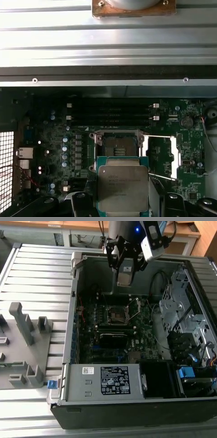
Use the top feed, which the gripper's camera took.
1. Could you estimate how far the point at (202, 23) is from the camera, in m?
0.331 metres
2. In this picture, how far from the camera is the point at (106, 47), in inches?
13.3 inches
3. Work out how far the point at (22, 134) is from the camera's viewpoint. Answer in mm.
297 millimetres
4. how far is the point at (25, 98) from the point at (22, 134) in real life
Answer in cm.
7.4 centimetres
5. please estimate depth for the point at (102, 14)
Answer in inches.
13.4 inches
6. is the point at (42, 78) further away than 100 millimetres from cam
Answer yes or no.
Yes
